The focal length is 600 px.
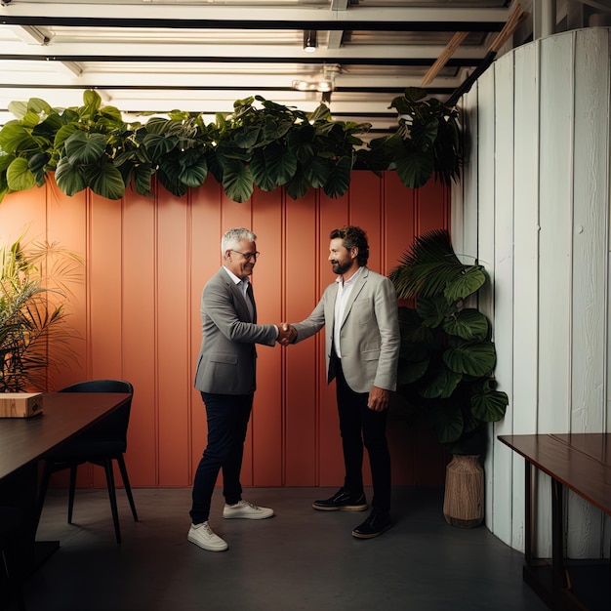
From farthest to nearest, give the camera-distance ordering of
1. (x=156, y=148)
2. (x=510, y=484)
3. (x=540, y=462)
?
(x=156, y=148) → (x=510, y=484) → (x=540, y=462)

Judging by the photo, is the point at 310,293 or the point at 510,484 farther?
the point at 310,293

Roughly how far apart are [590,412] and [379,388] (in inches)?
46.3

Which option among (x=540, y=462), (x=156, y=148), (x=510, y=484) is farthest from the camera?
(x=156, y=148)

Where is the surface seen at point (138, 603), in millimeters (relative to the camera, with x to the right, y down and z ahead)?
(-801, 1427, 2869)

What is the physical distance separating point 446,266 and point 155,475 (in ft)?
8.94

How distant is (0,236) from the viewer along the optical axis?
467cm

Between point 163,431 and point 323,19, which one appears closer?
point 323,19

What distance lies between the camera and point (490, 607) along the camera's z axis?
284 centimetres

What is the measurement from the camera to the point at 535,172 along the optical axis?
339 cm

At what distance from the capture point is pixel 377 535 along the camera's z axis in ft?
12.1

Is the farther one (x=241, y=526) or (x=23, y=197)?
(x=23, y=197)

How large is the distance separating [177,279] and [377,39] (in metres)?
2.34

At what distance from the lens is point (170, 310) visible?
4703mm

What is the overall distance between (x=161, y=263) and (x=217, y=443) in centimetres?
172

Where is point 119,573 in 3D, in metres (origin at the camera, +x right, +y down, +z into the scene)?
(-0.99, 1.42, 3.18)

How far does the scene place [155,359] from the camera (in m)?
4.69

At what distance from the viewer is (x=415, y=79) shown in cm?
504

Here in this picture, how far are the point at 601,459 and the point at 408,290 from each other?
1.80 meters

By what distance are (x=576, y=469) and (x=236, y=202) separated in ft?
9.95

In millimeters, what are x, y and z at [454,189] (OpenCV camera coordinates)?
(1129, -877, 4547)

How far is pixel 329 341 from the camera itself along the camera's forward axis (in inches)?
157

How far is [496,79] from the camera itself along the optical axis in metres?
3.66
